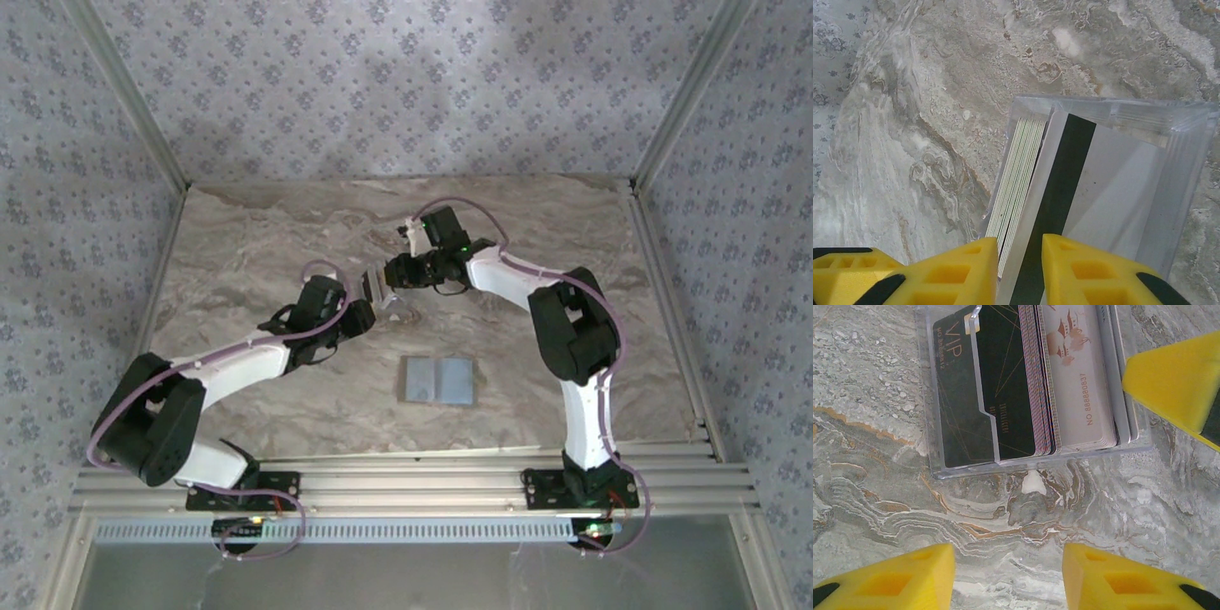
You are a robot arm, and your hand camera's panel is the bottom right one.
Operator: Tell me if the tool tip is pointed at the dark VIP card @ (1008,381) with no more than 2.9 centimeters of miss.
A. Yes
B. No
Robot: B.
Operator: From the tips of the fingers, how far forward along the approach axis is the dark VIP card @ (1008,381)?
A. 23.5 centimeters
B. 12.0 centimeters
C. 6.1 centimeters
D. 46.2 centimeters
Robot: C.
